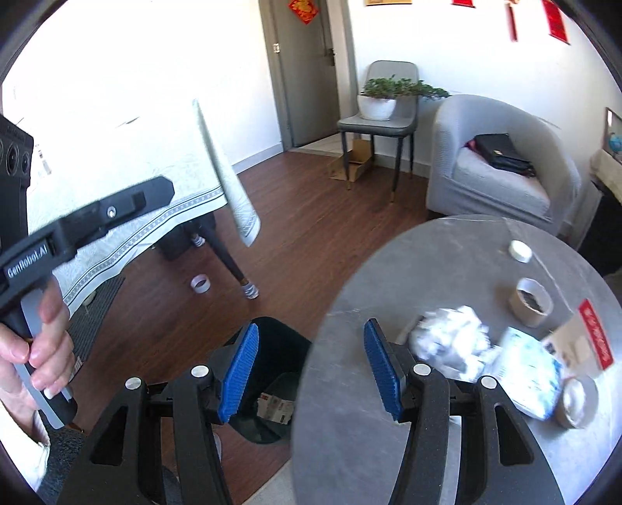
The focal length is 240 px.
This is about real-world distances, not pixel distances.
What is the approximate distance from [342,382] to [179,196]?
0.515 meters

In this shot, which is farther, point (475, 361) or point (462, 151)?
point (462, 151)

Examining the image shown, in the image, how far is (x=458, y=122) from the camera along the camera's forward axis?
2.563 feet

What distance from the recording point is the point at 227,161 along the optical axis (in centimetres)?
51.4

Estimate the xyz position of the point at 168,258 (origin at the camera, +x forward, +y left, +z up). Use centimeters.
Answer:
(111.9, 76.3, 2.1)

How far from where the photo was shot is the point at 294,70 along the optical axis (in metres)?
1.752

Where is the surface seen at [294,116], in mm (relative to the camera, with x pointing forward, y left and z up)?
(2052, 154, 1441)

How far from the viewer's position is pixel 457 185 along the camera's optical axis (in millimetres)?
818

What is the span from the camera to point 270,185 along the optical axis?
1.619 m

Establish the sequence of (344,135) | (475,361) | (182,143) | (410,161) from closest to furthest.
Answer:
(475,361) < (182,143) < (344,135) < (410,161)

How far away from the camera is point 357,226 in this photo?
114.5cm

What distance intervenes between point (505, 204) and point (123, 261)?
1268mm

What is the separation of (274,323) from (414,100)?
141.1 centimetres

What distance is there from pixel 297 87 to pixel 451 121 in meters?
1.782

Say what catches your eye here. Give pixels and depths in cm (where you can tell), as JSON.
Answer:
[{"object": "wooden floor", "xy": [311, 218], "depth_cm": 124.4}, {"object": "red-labelled card", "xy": [595, 334]}, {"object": "dark trash bin", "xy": [280, 350], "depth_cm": 57.7}, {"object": "crumpled white paper", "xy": [451, 342], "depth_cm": 11.9}, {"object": "blue-and-white wrapper", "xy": [525, 369]}, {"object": "printed paper scrap", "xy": [276, 408], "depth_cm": 57.1}]

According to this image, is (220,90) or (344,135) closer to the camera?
(344,135)

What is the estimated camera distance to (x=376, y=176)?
1.544 metres

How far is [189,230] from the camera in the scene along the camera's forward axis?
3.652 feet
